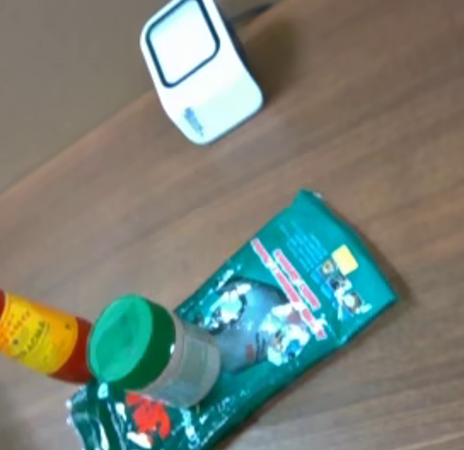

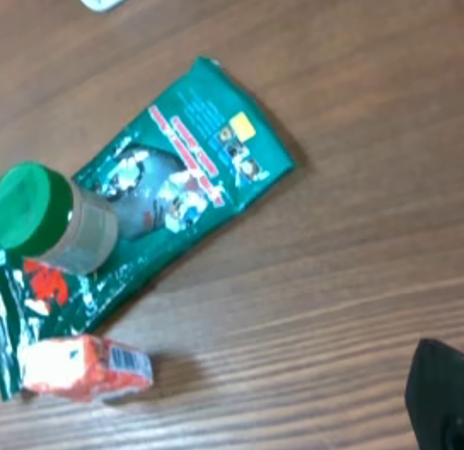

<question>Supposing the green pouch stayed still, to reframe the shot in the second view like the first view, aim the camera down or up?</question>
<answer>Up.</answer>
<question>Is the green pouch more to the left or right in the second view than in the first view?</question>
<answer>Left.</answer>
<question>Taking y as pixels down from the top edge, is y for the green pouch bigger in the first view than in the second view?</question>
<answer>Yes.</answer>
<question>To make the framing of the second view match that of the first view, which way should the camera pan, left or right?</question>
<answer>Left.</answer>
